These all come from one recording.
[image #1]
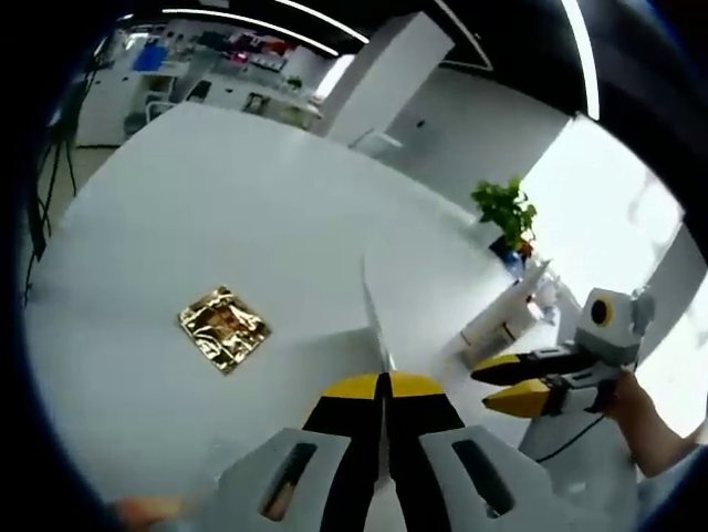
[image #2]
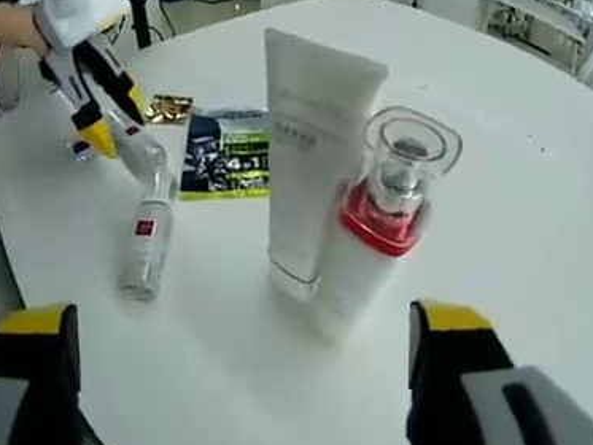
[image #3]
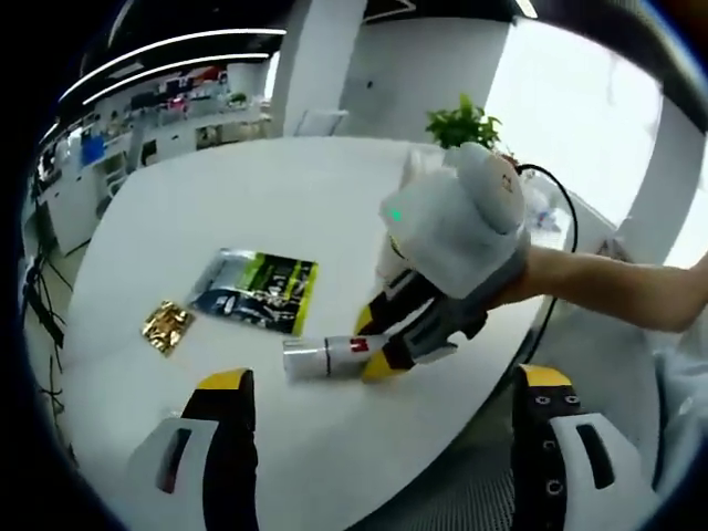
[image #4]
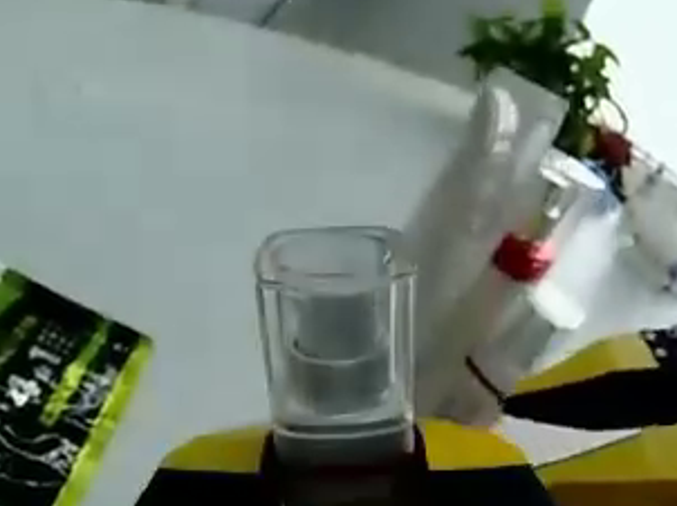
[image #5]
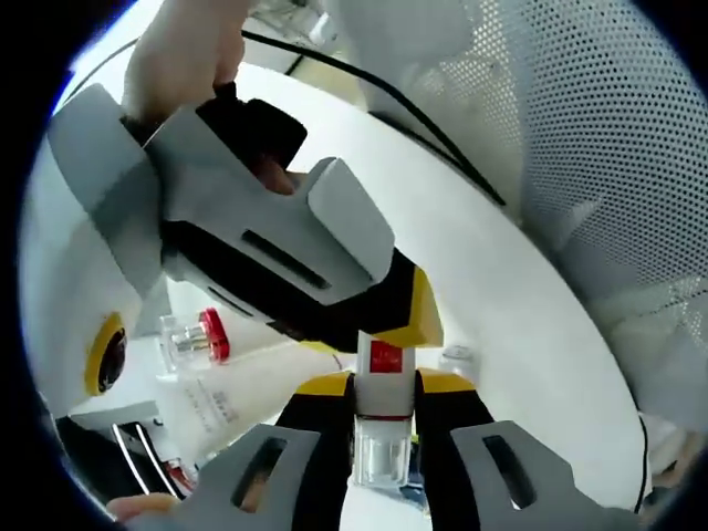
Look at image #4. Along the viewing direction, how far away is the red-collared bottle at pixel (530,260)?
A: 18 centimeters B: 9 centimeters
A: 18 centimeters

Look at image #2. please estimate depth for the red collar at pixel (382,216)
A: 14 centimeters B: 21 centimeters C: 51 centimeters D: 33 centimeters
A: 14 centimeters

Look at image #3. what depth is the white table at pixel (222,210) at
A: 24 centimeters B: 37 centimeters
B: 37 centimeters

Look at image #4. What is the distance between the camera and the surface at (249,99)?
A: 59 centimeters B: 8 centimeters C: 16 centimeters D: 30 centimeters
A: 59 centimeters

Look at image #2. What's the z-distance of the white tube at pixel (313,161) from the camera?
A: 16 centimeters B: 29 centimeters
A: 16 centimeters

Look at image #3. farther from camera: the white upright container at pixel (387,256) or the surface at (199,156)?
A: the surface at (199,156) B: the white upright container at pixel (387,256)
A: the surface at (199,156)

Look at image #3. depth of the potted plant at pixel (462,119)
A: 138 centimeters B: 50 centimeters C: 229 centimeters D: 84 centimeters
D: 84 centimeters

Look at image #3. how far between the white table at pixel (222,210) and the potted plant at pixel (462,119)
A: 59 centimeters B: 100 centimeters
B: 100 centimeters

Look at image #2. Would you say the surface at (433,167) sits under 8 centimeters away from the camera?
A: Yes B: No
B: No

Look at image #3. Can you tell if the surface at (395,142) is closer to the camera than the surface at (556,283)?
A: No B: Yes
A: No

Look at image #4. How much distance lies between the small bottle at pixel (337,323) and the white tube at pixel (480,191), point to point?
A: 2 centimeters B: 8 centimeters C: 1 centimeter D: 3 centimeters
B: 8 centimeters

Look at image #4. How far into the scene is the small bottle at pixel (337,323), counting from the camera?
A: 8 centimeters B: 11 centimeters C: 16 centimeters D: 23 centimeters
A: 8 centimeters

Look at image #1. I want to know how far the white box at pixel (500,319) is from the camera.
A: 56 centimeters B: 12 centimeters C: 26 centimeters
C: 26 centimeters

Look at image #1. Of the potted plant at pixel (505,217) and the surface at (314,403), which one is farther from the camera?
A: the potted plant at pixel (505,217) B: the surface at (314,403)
A: the potted plant at pixel (505,217)

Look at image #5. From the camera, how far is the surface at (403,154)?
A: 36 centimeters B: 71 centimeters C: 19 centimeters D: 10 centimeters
C: 19 centimeters

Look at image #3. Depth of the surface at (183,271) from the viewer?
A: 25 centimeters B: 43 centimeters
A: 25 centimeters

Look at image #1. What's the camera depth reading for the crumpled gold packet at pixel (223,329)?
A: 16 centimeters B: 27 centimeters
A: 16 centimeters

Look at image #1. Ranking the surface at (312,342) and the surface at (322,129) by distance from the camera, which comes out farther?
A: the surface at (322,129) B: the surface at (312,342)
A: the surface at (322,129)

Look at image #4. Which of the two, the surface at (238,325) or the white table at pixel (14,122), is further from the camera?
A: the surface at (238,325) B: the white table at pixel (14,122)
B: the white table at pixel (14,122)

